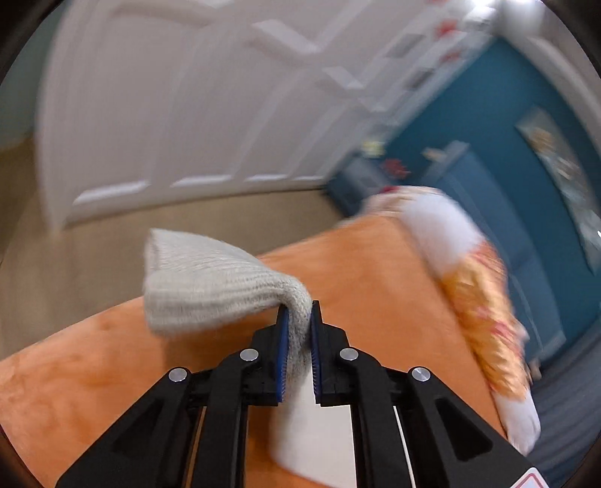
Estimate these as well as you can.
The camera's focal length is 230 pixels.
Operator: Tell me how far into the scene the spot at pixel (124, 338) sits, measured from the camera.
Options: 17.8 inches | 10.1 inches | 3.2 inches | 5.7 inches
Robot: 5.7 inches
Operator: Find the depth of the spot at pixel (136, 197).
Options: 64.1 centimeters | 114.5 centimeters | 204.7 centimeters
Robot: 64.1 centimeters
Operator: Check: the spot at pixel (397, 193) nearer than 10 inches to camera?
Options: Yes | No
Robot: No
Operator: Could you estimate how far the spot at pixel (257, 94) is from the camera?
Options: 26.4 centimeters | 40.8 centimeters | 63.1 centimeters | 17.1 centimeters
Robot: 63.1 centimeters
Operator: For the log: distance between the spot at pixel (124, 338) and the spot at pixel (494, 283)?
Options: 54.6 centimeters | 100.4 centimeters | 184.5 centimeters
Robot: 100.4 centimeters
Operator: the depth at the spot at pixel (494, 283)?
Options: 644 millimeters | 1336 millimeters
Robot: 644 millimeters
